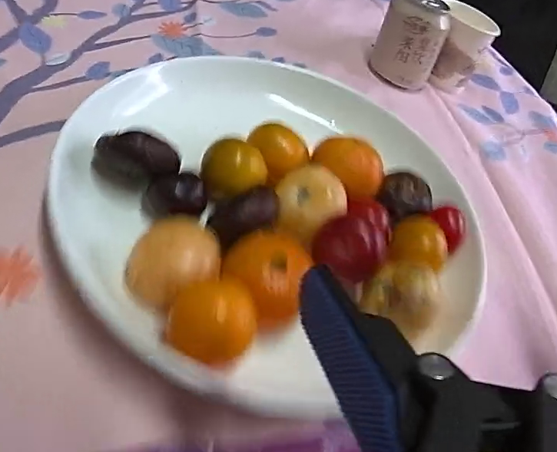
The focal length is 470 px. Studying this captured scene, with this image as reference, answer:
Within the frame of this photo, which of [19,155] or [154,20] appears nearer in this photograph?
[19,155]

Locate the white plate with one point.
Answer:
[121,120]

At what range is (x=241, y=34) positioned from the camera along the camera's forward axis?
424 millimetres

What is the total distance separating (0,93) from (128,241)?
0.519 ft

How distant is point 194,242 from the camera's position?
0.208 m

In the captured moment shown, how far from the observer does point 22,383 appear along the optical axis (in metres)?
0.177

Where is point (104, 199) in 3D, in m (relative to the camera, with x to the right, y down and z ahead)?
(-0.094, -0.014, 0.244)

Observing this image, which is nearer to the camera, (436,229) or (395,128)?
(436,229)

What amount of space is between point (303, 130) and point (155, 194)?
140 mm

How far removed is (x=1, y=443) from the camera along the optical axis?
15.7cm

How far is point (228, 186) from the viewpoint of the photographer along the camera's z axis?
0.246 metres

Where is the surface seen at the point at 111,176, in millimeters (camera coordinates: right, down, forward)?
(-94, -28, 256)

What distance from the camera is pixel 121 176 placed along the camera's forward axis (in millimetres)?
259

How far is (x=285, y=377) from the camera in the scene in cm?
21.2

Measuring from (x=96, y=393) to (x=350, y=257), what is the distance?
0.422 feet

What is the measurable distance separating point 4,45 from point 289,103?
0.770ft

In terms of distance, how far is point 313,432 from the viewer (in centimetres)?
20.9
